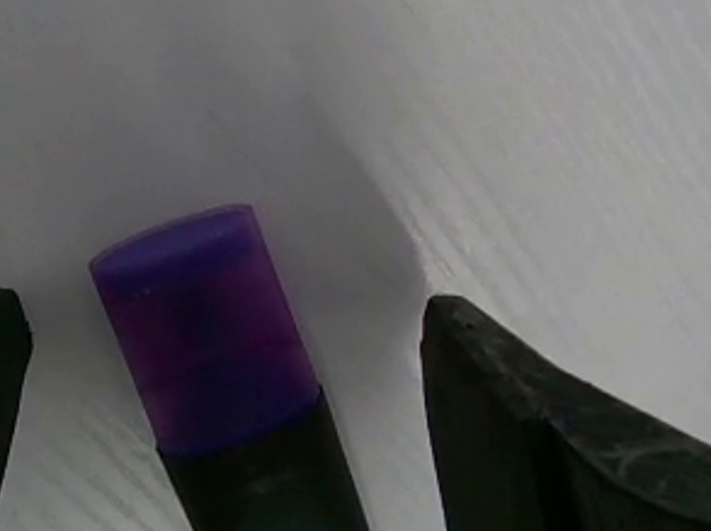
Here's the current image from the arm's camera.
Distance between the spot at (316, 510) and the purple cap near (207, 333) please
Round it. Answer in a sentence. The real-world distance between the spot at (316, 510) and the purple cap near (207, 333) is approximately 3 centimetres.
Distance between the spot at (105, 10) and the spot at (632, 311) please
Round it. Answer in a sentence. The real-world distance between the spot at (105, 10) and the spot at (632, 311) is approximately 10 centimetres.
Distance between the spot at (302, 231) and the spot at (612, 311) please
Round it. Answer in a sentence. The real-world distance between the spot at (302, 231) and the spot at (612, 311) is approximately 5 centimetres.
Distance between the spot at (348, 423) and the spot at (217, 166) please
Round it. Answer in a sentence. The real-world distance between the spot at (348, 423) and the spot at (217, 166) is approximately 5 centimetres.
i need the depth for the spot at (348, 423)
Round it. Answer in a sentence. The distance from the camera to the spot at (348, 423) is 16 centimetres.
